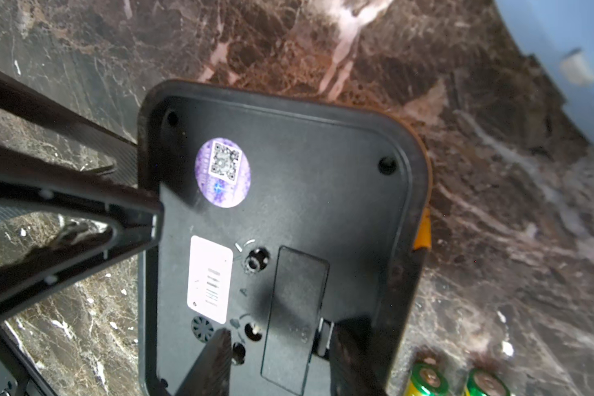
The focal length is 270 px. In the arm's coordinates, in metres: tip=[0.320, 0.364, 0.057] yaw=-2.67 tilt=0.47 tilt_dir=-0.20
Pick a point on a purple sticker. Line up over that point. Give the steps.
Purple sticker: at (223, 174)
Spot straight below the gripper: (285, 330)
Error right in the picture ≈ -0.023 m
Error up in the picture ≈ 0.052 m
Picture right, in the arm's axes = (cos(yaw), sin(yaw)) = (cos(-2.67), sin(-2.67)) = (-0.891, -0.454)
Picture up, in the arm's axes = (-sin(yaw), cos(yaw)) = (0.454, -0.891)
Move = error right × picture right + error up × picture up = -0.023 × (-0.891, -0.454) + 0.052 × (0.454, -0.891) = (0.044, -0.036) m
Goal = tip + move = (0.320, 0.364) + (0.044, -0.036) = (0.364, 0.328) m
Length of the move = √(0.044² + (-0.036)²) = 0.057 m
Lined up before the move (within 0.02 m)? 0.057 ≥ 0.02, so no
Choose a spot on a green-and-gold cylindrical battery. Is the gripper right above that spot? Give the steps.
Green-and-gold cylindrical battery: at (426, 390)
Spot straight below the gripper: (285, 330)
Error right in the picture ≈ 0.051 m
Error up in the picture ≈ -0.029 m
Picture right, in the arm's axes = (cos(yaw), sin(yaw)) = (cos(-2.67), sin(-2.67)) = (-0.891, -0.454)
Picture up, in the arm's axes = (-sin(yaw), cos(yaw)) = (0.454, -0.891)
Move = error right × picture right + error up × picture up = 0.051 × (-0.891, -0.454) + (-0.029) × (0.454, -0.891) = (-0.059, 0.003) m
Goal = tip + move = (0.320, 0.364) + (-0.059, 0.003) = (0.261, 0.367) m
Length of the move = √((-0.059)² + 0.003²) = 0.059 m
Lined up (within 0.02 m)? 0.059 ≥ 0.02, so no
